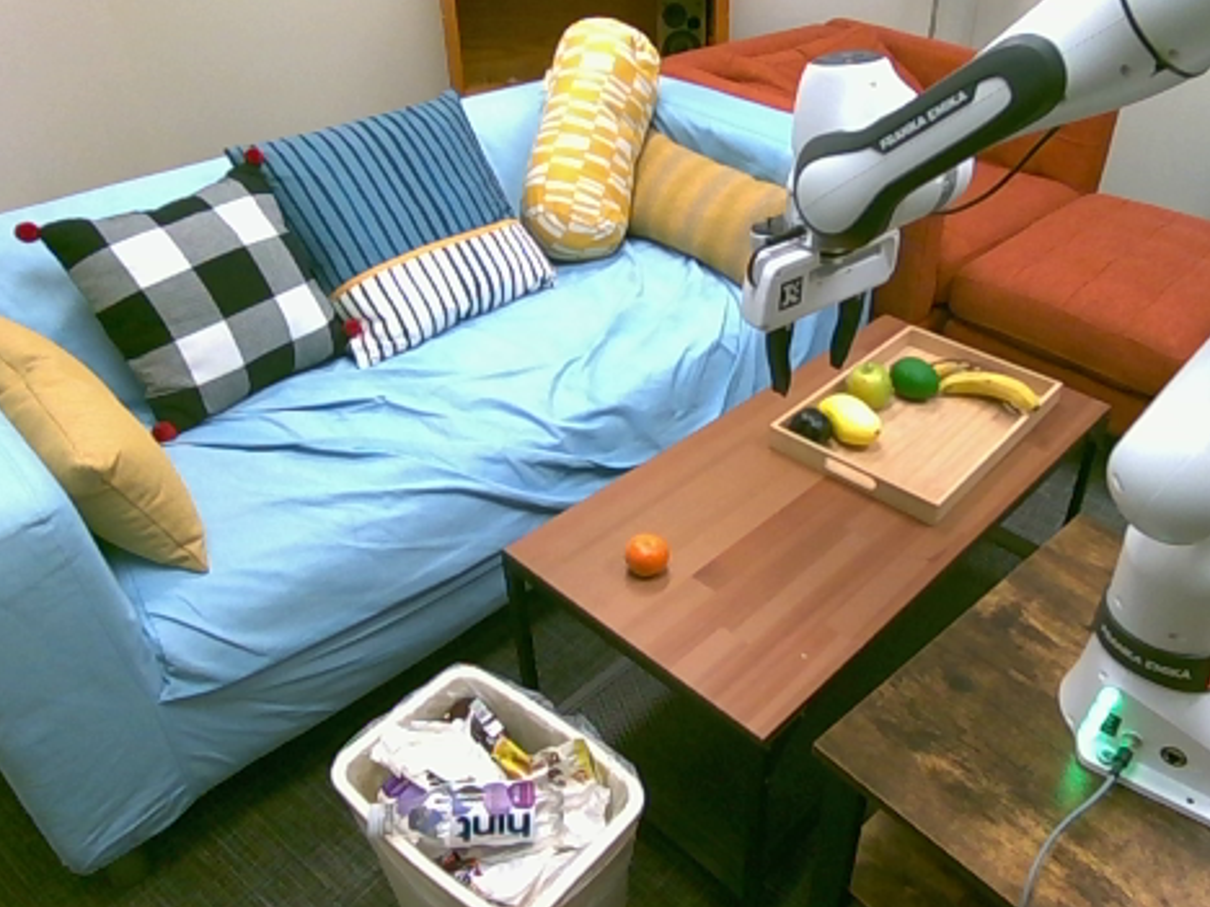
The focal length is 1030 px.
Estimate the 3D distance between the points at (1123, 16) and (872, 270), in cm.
42.5
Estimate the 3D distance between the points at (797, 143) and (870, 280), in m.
0.195
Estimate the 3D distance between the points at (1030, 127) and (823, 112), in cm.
22.6
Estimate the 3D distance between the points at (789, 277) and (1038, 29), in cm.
35.0
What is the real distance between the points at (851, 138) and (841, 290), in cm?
25.9
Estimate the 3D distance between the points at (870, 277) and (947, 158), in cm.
31.4
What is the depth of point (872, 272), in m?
1.099
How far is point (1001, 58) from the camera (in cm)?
73.8
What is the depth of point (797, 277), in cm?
102.3
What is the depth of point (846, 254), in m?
1.032
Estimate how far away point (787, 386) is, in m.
1.105
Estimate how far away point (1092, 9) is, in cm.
71.3
